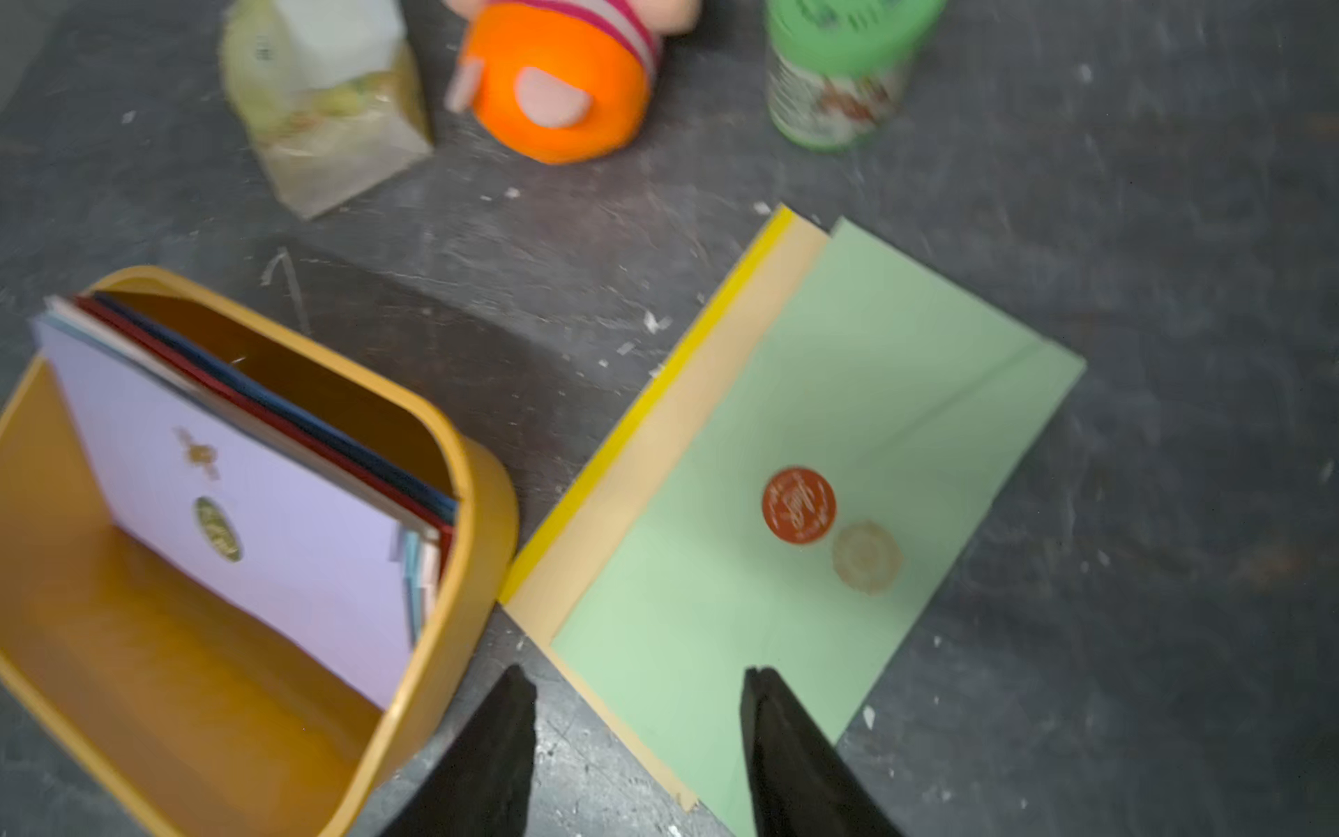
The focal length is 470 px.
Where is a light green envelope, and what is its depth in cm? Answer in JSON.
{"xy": [833, 406], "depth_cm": 20.5}
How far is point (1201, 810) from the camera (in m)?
0.159
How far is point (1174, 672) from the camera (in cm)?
16.7
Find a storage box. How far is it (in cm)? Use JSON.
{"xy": [450, 616], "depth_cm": 16.0}
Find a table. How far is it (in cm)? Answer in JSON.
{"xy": [1159, 579], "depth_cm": 17.3}
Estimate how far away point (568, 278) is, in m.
0.245
